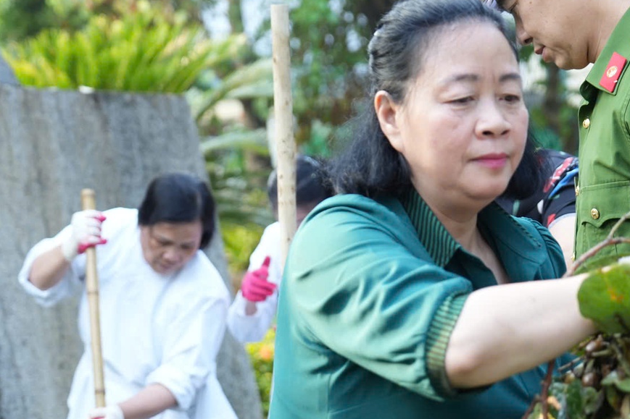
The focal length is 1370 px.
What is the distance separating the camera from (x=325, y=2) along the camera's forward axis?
14437 millimetres

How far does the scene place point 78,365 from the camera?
5.62 meters

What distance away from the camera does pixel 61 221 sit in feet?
19.8

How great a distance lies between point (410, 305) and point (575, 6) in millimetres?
968

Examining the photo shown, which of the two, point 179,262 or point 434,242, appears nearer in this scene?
point 434,242

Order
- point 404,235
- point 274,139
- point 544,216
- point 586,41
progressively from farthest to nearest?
point 274,139 → point 544,216 → point 586,41 → point 404,235

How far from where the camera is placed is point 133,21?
7.85m

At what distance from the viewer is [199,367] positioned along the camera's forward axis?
5.00 m

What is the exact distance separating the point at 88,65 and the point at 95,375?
266 cm

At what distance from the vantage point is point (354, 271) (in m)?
1.82

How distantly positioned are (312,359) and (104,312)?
322 cm

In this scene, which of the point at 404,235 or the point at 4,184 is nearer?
the point at 404,235

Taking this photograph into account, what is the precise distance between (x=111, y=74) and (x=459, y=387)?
5.58 meters

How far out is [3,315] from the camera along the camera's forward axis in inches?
218

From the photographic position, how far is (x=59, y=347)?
19.3 feet

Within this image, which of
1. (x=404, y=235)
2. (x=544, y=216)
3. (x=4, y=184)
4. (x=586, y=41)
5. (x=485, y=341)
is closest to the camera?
(x=485, y=341)

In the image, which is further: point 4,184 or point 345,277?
point 4,184

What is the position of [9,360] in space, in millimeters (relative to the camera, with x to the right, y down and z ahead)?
(-1242, 612, 5531)

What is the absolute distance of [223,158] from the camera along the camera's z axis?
11375 mm

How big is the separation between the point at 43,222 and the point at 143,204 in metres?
1.01

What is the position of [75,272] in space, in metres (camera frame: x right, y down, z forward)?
(-0.90, 0.24, 5.14)

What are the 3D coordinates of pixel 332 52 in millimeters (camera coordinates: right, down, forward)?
(195, -1767, 15611)

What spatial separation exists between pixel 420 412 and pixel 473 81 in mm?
497
